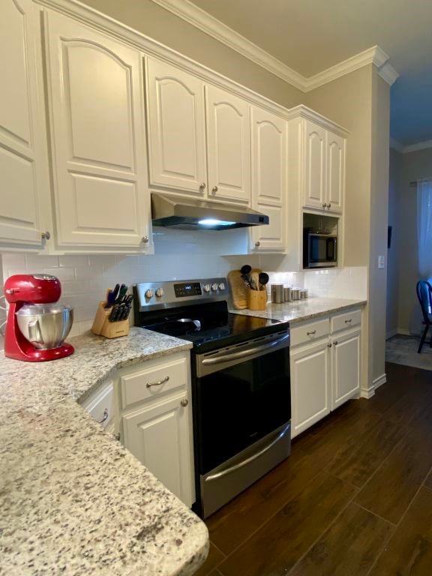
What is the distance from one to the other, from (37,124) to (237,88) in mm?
1303

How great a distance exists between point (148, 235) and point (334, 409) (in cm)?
206

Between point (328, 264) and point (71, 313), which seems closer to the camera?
point (71, 313)

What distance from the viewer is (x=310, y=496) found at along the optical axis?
1.67 m

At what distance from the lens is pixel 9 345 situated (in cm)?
124

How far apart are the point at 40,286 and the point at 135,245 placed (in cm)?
51

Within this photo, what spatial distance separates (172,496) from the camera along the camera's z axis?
52 cm

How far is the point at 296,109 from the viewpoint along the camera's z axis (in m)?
2.32

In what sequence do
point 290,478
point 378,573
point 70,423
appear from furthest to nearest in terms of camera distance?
point 290,478 > point 378,573 > point 70,423

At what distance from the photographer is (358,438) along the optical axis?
2.20 m

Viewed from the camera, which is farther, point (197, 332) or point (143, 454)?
point (197, 332)

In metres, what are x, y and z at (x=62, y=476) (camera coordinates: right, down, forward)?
(-0.28, 0.34, 0.56)

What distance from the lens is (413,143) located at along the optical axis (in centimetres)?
461

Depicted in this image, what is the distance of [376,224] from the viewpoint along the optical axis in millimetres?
2789

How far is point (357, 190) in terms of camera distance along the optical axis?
275 centimetres

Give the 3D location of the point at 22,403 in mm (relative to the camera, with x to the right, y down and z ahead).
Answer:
(-544, 326, 866)

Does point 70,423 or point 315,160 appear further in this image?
point 315,160

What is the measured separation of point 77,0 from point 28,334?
4.86ft

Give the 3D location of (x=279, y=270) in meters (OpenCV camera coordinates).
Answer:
(0.54, -0.15, 2.62)

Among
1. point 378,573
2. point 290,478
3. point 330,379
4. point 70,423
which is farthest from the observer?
point 330,379

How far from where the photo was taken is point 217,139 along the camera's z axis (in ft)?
6.23

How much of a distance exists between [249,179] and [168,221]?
76cm

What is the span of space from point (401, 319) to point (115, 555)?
217 inches
